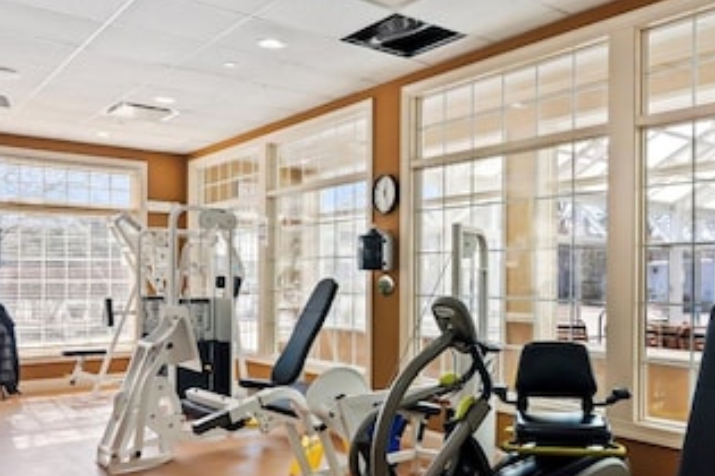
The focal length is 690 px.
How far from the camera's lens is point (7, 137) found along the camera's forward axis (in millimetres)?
8169

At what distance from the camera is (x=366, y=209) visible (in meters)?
6.09

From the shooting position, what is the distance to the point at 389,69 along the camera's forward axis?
549cm

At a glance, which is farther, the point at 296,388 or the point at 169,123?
the point at 169,123

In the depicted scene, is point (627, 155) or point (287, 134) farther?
point (287, 134)

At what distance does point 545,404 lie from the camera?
4495mm

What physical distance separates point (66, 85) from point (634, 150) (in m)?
4.66

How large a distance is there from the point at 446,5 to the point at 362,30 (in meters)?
0.71

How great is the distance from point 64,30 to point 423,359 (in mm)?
3434

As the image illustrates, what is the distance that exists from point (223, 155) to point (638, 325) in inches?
222

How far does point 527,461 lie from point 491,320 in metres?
1.57

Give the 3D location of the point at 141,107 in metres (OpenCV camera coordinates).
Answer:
(-2.01, -1.22, 6.85)

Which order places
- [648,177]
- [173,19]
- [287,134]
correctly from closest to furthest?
1. [648,177]
2. [173,19]
3. [287,134]

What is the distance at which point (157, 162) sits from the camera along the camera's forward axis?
29.6 ft

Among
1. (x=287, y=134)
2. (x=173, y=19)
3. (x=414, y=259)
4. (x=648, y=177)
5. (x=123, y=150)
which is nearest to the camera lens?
(x=648, y=177)

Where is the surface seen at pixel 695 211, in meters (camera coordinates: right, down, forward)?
(1.85, -0.14, 3.65)

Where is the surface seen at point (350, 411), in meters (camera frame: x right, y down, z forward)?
(-0.03, 1.03, 4.07)

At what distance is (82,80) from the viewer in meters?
6.00

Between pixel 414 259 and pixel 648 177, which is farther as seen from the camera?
pixel 414 259

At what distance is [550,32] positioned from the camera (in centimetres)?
446

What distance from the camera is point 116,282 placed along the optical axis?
8820 millimetres

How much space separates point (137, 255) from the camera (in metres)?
5.90

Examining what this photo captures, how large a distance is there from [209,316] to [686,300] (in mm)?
4258
